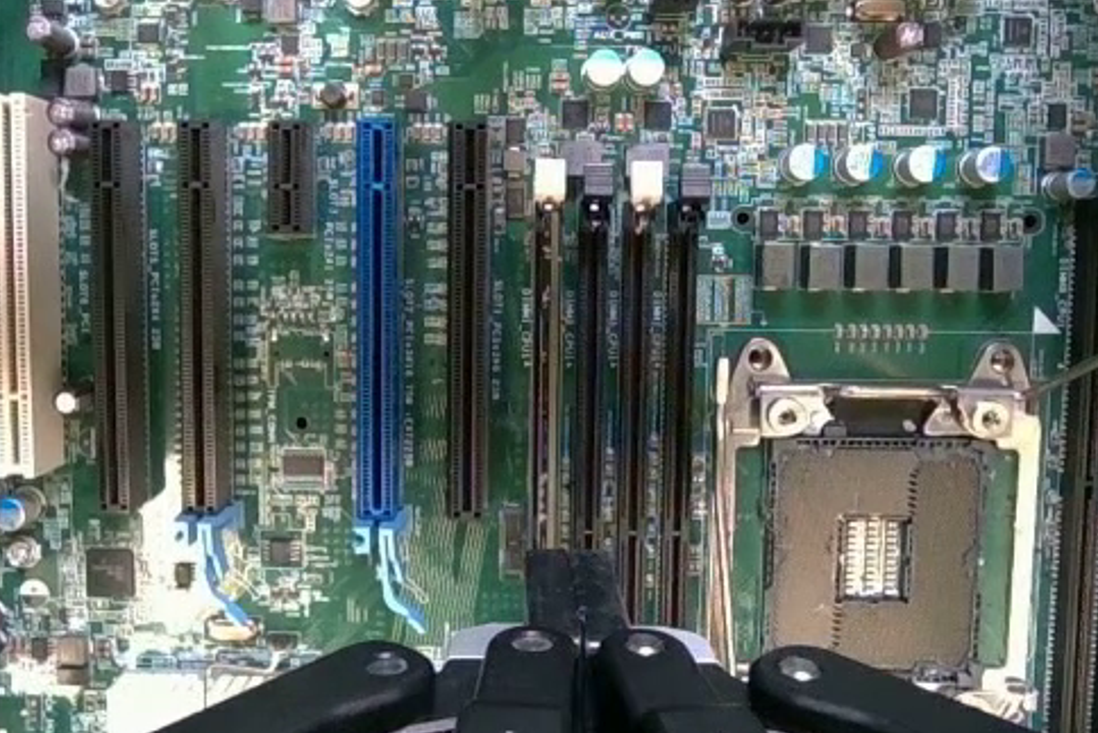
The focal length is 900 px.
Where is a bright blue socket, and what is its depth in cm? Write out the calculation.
Pixel: (377, 314)
Edges: (377, 116), (377, 525)
Size in pixels = 525 - 116 = 409 px
Actual size ≈ 9.0 cm
Distance = focal length * actual size / size in pixels = 900 * 9.0 / 409 = 19.8 cm
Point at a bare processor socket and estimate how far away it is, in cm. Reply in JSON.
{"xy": [870, 538], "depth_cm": 20.8}
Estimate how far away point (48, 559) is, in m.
0.214
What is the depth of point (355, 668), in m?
0.102
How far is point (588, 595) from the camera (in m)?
0.135
